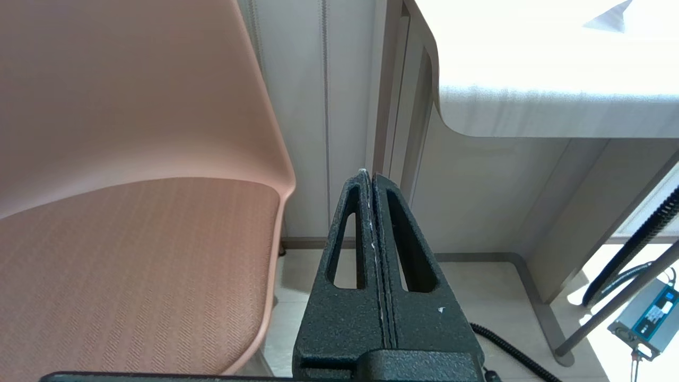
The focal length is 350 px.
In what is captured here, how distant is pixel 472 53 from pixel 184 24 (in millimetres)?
390

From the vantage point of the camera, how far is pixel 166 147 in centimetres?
58.9

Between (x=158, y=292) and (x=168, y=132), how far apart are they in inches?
10.58

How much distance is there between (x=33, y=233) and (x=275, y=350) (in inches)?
23.56

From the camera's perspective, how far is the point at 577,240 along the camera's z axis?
85.1 cm

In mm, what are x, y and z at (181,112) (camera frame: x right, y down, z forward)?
(-254, -135, 549)

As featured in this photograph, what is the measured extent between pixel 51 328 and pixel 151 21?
40.5cm

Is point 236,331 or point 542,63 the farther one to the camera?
point 236,331

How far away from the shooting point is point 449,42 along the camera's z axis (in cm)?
26.3

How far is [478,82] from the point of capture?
10.19 inches

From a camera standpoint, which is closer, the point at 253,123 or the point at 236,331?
the point at 236,331

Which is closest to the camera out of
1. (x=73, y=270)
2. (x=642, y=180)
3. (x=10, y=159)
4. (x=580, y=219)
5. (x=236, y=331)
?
(x=236, y=331)

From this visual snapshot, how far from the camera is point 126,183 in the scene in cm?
58.0

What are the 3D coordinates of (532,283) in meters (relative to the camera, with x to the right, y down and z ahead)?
(0.578, 0.262, 1.038)

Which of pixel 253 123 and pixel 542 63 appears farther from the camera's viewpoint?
pixel 253 123

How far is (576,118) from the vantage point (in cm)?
28.0

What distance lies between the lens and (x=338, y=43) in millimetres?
642

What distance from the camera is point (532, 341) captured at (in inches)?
36.74

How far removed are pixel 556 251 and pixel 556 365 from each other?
295mm

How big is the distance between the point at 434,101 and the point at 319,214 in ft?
2.61

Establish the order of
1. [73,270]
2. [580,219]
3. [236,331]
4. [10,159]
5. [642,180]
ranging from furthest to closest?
[580,219]
[642,180]
[10,159]
[73,270]
[236,331]

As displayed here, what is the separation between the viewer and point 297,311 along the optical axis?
3.238 feet

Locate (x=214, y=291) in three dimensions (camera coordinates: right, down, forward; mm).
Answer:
(-161, 121, 440)
